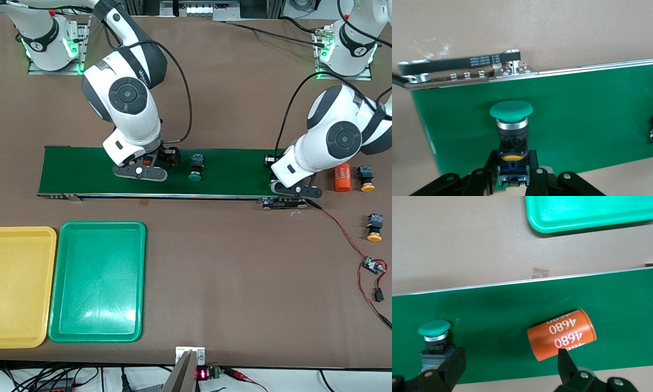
What's the distance to the spot at pixel x=442, y=84 from the camera position? 158 mm
Of the spot at pixel x=568, y=11 and the spot at pixel x=518, y=136, which sits deeper in the scene? The spot at pixel x=568, y=11
At what distance from the camera does the green-capped button at pixel x=511, y=111 appear? 139 mm
Can you tell me which is farther away, the spot at pixel x=610, y=35 or the spot at pixel x=418, y=29? The spot at pixel x=610, y=35
Give me the range from the camera to the spot at pixel x=597, y=133. 211 mm
what depth is the spot at pixel x=575, y=51 at 241 mm
The spot at pixel x=442, y=84 and the green-capped button at pixel x=511, y=111: distance? 78 mm
